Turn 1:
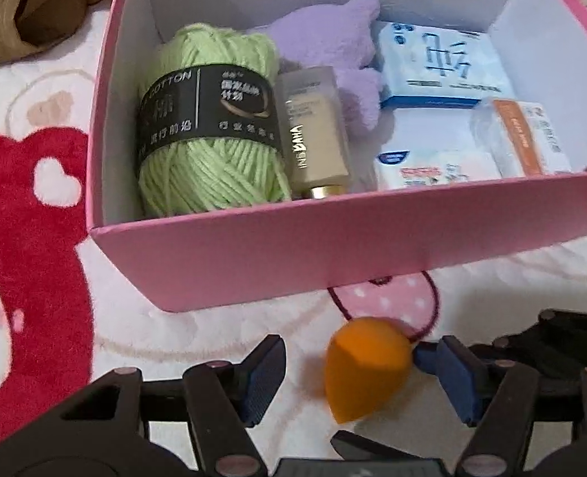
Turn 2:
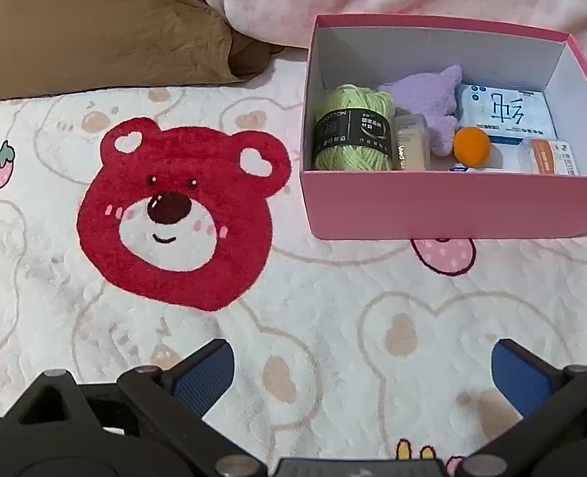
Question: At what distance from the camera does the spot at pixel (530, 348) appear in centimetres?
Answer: 31 cm

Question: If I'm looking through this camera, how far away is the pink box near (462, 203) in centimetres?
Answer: 32 cm

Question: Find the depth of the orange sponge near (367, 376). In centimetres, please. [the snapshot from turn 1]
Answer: 18 cm

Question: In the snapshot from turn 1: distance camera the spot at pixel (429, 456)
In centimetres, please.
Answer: 19 cm

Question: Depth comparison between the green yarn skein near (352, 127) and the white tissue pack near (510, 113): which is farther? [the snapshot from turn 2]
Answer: the white tissue pack

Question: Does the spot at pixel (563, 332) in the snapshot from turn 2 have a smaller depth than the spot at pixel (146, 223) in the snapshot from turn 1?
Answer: no

